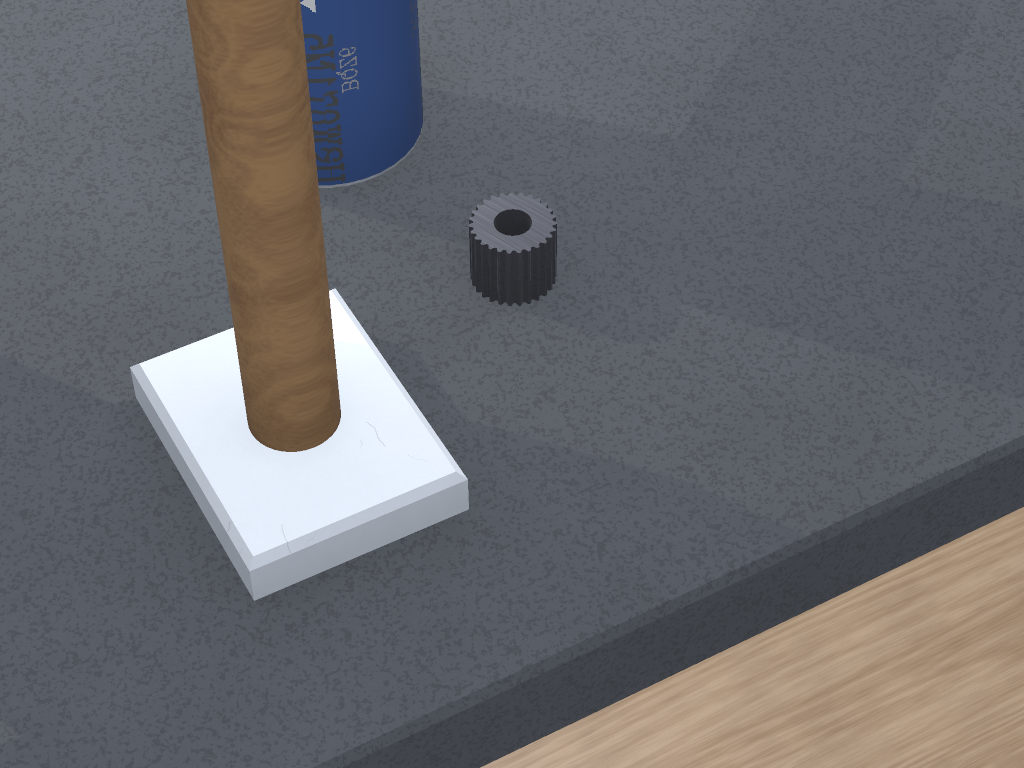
(1) Estimate depth: the gear located at [513, 248]. Measure in cm. Just the number.
Solution: 56.6
(2) please estimate depth for pixel [306, 312]
Measure in cm. Just the number.
Solution: 49.6
(3) Report the point-to-point distance between pixel [278, 159] and the gear located at [513, 248]. Measure in cm. Just the number.
Solution: 11.7
(4) Tell me the distance from the viewpoint to pixel [561, 731]. Measure in cm. Just the number.
Solution: 128.3
(5) Which is the closer of the two, pixel [278, 159] or pixel [701, 391]?
Solution: pixel [278, 159]
(6) Find the distance between pixel [311, 533] and the camera. Measure in cm. Just the number.
Solution: 51.1
(7) If you measured straight from pixel [701, 391] to pixel [306, 312] with a ruler, what would you get? Measure in cm. Just the number.
Solution: 11.3
